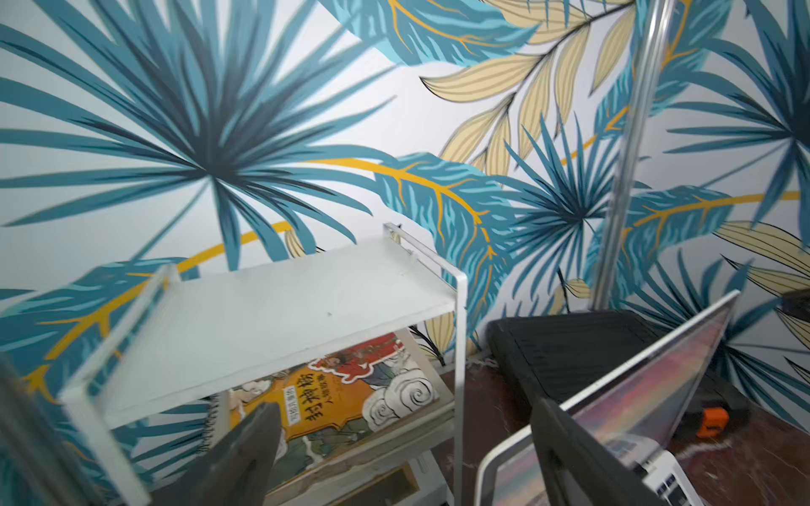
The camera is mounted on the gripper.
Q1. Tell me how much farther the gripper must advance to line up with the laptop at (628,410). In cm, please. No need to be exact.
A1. Close to 8 centimetres.

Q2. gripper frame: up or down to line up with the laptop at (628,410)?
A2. It's down in the gripper's frame.

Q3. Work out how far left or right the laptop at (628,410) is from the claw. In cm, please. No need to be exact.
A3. My estimate is 17 centimetres right.

